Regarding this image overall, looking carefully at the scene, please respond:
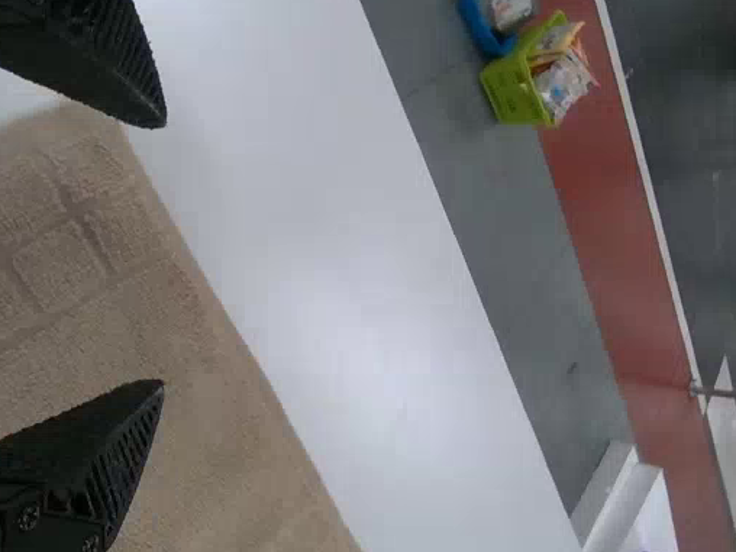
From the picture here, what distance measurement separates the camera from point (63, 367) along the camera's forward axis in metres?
0.220

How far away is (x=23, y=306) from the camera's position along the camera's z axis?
0.690 ft

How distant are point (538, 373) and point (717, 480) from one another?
2.430 meters

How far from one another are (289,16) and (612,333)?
2.489m

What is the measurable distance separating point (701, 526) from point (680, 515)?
0.413 metres

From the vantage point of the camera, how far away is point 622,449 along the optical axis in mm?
2400

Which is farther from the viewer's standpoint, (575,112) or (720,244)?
(720,244)

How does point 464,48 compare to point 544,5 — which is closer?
point 464,48

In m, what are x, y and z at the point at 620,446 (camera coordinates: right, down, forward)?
(1.076, 0.728, 2.412)

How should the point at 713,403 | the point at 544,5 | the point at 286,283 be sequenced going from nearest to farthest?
the point at 286,283, the point at 544,5, the point at 713,403

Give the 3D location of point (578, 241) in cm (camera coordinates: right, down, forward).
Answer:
(85.4, -14.1, 227.6)

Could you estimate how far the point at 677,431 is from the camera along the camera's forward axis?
10.060 feet

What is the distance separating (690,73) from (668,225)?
42.77 inches

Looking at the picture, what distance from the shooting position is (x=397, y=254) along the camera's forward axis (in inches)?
13.83

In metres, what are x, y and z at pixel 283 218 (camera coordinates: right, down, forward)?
(-0.043, -0.030, 0.293)

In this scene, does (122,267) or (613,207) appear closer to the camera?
(122,267)

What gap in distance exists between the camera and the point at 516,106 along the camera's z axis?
177.7 cm

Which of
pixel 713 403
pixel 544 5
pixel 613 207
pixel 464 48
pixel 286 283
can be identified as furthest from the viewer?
pixel 713 403

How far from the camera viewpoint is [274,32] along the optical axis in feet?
0.946

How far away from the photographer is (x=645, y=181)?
9.189ft

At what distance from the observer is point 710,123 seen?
143.03 inches

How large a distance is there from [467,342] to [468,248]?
138.2cm

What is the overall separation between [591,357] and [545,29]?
132.4 cm
